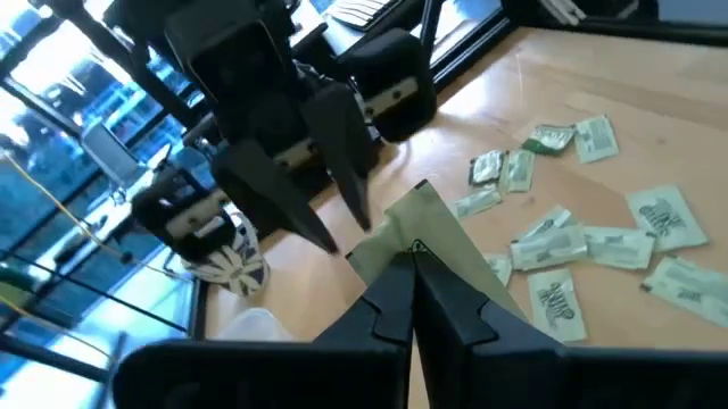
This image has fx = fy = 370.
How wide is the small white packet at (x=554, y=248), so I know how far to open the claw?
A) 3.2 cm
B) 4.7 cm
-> A
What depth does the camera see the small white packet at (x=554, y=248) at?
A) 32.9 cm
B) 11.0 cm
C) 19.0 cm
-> A
